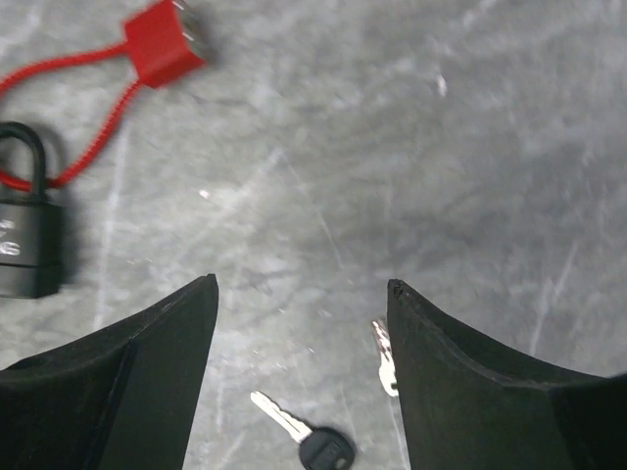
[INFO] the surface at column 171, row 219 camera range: 23 cm
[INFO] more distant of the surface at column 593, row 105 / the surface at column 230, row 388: the surface at column 230, row 388
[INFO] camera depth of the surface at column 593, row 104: 20 cm
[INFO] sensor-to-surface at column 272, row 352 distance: 23 cm
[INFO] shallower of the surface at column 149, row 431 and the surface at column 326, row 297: the surface at column 149, row 431
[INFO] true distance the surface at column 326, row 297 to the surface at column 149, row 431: 14 cm
